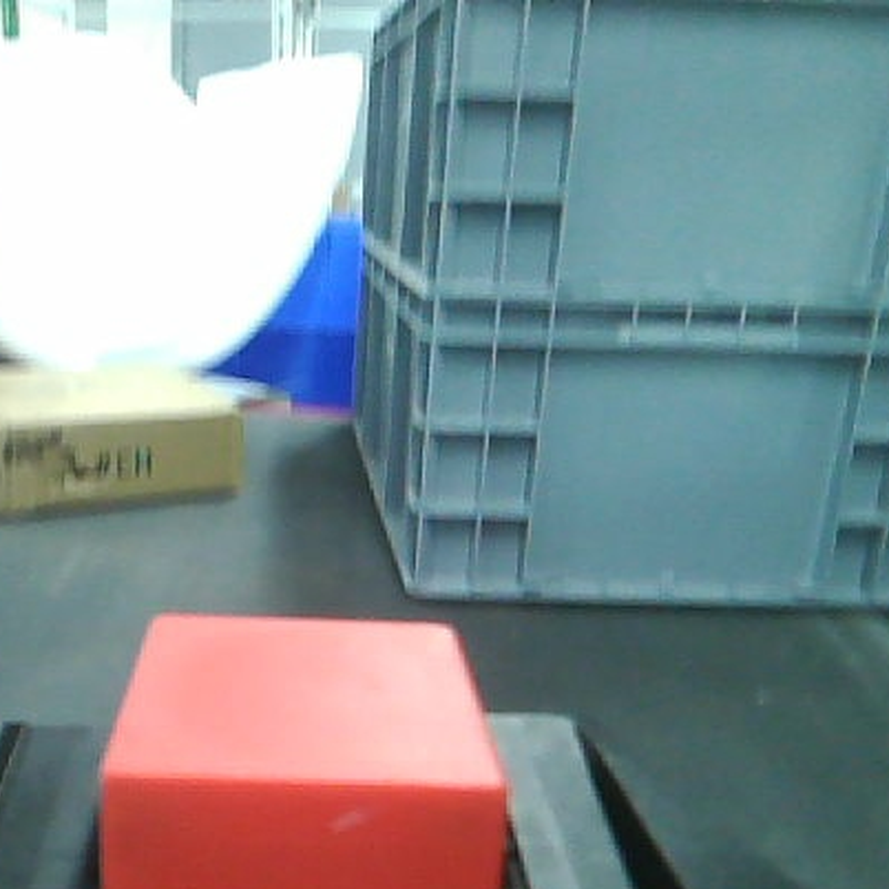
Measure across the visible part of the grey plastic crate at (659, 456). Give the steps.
Actual span ≈ 21.6 cm
Opposite edges: (646, 600), (673, 307)
Span in pixels = √((673 - 646)² + (600 - 307)²) = 294 px
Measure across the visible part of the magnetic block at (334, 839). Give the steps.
Actual span ≈ 3.3 cm
Opposite edges: (102, 839), (505, 839)
Span in pixels = 505 - 102 = 403 px
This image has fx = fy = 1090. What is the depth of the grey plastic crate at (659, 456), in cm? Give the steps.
Depth = focal length × actual span / span in pixels = 1090 × 21.6 / 294 = 80.1 cm
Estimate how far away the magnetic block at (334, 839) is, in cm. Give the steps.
Depth = focal length × actual span / span in pixels = 1090 × 3.3 / 403 = 8.9 cm
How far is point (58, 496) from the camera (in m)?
0.995
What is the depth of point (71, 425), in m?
0.986
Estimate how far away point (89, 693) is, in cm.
68.2
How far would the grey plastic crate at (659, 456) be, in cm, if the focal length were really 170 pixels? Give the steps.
Depth = focal length × actual span / span in pixels = 170 × 21.6 / 294 = 12.5 cm
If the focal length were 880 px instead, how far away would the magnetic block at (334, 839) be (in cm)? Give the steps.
Depth = focal length × actual span / span in pixels = 880 × 3.3 / 403 = 7.2 cm
